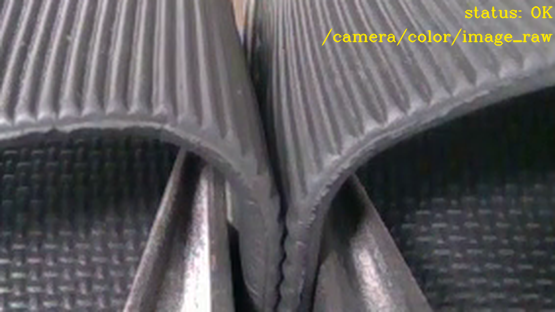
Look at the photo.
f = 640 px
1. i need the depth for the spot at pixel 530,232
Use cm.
15.2
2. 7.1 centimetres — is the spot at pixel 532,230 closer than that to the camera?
no
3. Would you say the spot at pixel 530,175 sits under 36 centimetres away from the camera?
yes
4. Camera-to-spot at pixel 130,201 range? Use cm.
13.1
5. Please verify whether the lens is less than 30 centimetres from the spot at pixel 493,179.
yes
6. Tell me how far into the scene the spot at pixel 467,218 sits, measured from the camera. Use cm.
15.0
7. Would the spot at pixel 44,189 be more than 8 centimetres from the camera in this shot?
yes
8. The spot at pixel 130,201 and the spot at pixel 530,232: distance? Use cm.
9.1
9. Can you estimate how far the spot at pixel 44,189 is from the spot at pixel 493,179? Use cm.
10.1
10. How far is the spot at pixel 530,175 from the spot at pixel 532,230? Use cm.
1.3
